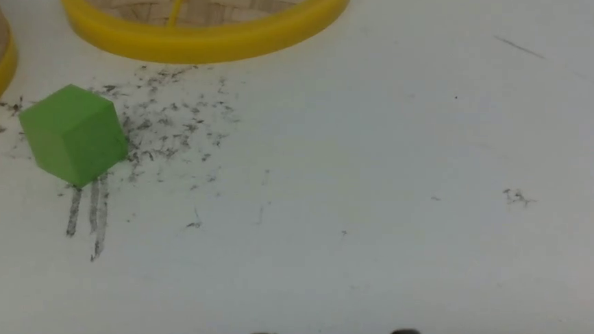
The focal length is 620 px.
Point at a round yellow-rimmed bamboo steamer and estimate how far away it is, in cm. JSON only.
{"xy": [188, 12], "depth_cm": 41.7}
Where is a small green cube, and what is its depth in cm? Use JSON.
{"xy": [76, 138], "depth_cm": 31.3}
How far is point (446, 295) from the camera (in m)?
0.27
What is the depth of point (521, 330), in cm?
26.0
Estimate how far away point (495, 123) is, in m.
0.36
